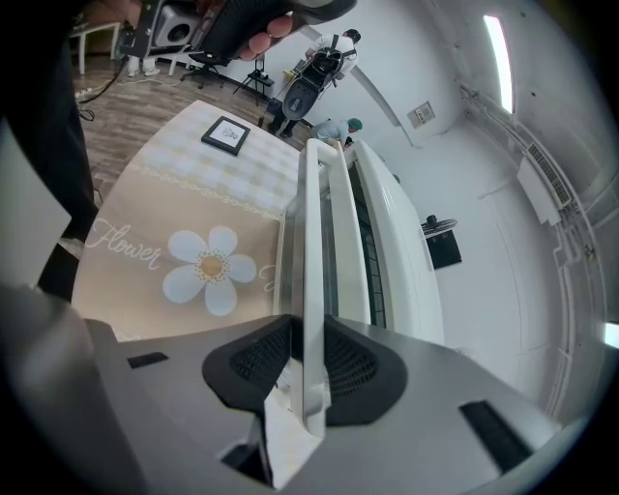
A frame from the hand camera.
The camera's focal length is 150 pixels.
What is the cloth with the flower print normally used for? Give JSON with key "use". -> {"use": "covering and protecting a table top"}
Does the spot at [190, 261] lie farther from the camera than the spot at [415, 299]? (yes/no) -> yes
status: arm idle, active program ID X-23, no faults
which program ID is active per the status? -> Program X-23
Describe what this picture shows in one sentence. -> A fisheye wrist view of a gripper at a long white object beside a table with a flower-print cover, with people and equipment in the background of a white-walled room.
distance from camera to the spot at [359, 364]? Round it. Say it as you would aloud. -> six centimetres
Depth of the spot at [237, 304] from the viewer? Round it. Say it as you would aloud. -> twenty-five centimetres
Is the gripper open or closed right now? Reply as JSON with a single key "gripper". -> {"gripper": "closed"}
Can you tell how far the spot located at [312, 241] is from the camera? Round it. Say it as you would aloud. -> eleven centimetres
